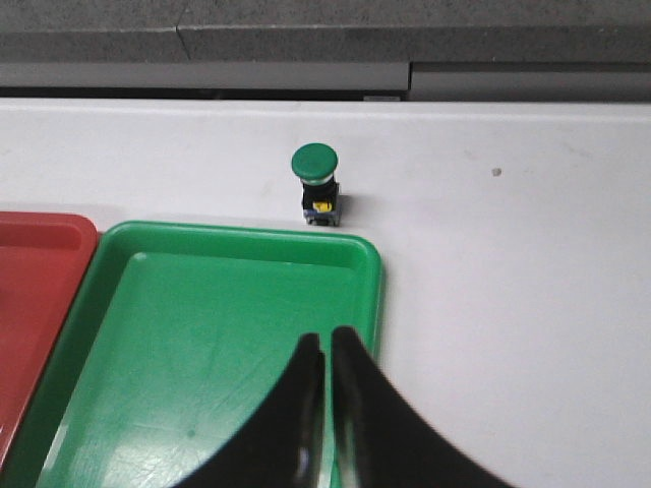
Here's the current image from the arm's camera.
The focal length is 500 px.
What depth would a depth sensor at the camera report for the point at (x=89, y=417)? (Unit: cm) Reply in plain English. It's roughly 38.6 cm from the lens.
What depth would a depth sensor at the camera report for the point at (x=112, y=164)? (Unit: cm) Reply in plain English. It's roughly 53.6 cm from the lens.
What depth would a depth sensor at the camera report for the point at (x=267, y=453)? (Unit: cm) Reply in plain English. It's roughly 6.8 cm from the lens.
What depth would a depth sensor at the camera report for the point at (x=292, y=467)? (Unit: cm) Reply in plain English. It's roughly 6.5 cm from the lens.
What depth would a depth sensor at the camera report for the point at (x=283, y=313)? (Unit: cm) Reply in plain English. It's roughly 41.7 cm from the lens.
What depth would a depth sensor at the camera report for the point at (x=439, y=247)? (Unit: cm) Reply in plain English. It's roughly 43.5 cm from the lens.
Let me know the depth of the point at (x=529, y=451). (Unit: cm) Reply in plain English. 34.2 cm.
